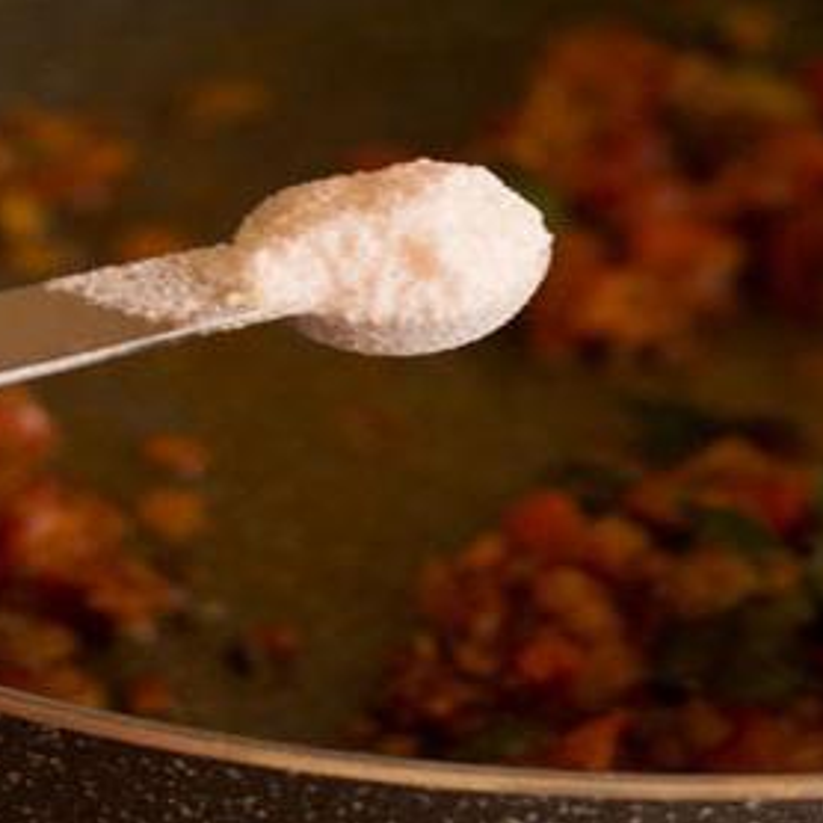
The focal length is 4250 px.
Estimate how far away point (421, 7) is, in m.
0.433
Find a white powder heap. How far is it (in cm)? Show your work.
Pixel: (356, 261)
Endpoints: (54, 285), (546, 244)
Apparent size = sqrt((546 - 54)**2 + (285 - 244)**2) = 494 px
True size ~ 3.6 cm
Distance = focal length * true size / apparent size = 4250 * 3.6 / 494 = 31.0 cm
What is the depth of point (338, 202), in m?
0.312
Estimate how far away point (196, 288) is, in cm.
30.9
